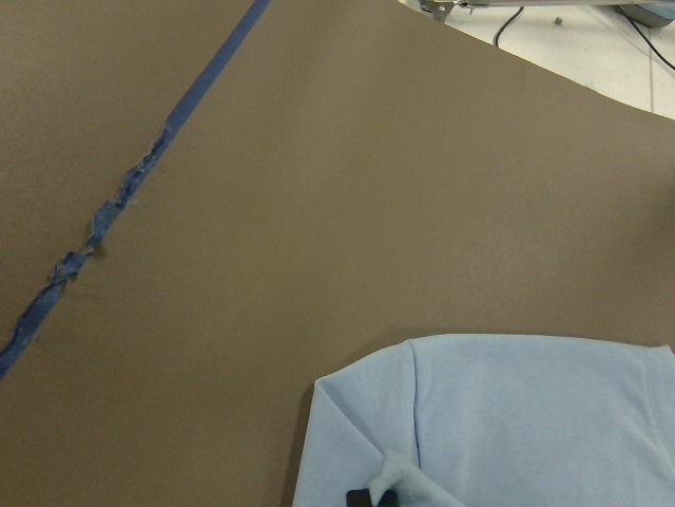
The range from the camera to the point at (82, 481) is 19 centimetres.
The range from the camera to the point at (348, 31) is 36 centimetres.
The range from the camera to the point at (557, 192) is 33 centimetres.
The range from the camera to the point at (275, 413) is 22 centimetres.
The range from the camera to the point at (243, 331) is 24 centimetres.
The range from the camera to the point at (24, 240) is 23 centimetres.
